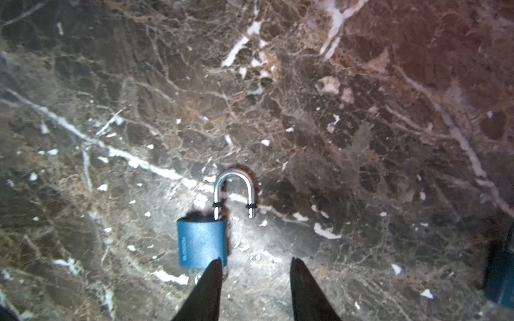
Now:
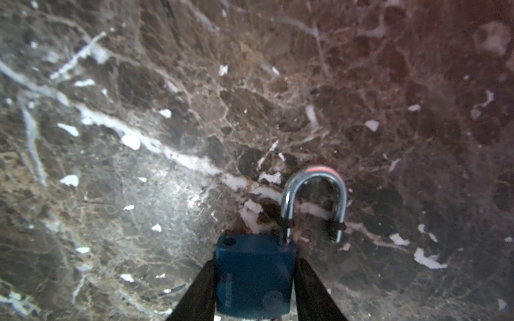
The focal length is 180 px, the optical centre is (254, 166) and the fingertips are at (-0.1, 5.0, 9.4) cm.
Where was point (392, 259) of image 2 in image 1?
[298, 231]
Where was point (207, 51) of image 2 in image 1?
[170, 112]
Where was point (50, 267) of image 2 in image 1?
[90, 241]
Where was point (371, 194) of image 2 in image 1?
[274, 186]
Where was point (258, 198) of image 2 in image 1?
[204, 192]
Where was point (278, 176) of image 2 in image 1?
[214, 178]
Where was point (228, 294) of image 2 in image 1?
[184, 251]
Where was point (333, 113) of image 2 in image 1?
[241, 138]
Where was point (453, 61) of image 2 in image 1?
[307, 101]
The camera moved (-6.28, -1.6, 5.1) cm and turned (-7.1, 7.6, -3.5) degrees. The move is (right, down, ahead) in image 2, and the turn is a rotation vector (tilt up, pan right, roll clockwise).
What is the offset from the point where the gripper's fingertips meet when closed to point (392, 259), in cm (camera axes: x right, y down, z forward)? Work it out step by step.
In image 1: (298, 231)
Lens distortion: small
Corrected for the turn = (298, 231) rotated by (7.1, -7.6, 3.5) degrees = (269, 207)
Disparity in x = 269 - 392 = -123 px
Pixels from centre = 269 - 254 = 15 px
Depth = (focal length * move right - pixels from centre * move ahead) / disparity = (180 * (-6.28) - 15 * 5.1) / (-123) = (-1130.4 - 76.5) / (-123) = -1206.9 / (-123) = 9.8 cm
Right of the camera ≈ 7.5 cm
Down from the camera ≈ 4.8 cm
From the fingertips = (right, down, depth) - fingertips = (7.5, 4.8, 9.8) - (-0.1, 5.0, 9.4) = (7.6, -0.2, 0.4) cm
Would closing now pinch that exact spot? no
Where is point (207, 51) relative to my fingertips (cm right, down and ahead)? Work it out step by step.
In image 1: (170, 112)
Lens distortion: small
Corrected for the turn = (170, 112) rotated by (7.1, -7.6, 3.5) degrees = (138, 75)
Disparity in x = 138 - 207 = -69 px
Pixels from centre = 138 - 254 = -116 px
Depth = (focal length * move right - pixels from centre * move ahead) / disparity = (180 * (-6.28) - (-116) * 5.1) / (-69) = (-1130.4 - (-591.6)) / (-69) = -538.8 / (-69) = 7.8 cm
Right of the camera ≈ -2.1 cm
Down from the camera ≈ -4.7 cm
From the fingertips = (right, down, depth) - fingertips = (-2.1, -4.7, 7.8) - (-0.1, 5.0, 9.4) = (-2.0, -9.7, -1.6) cm
Would closing now pinch that exact spot? no
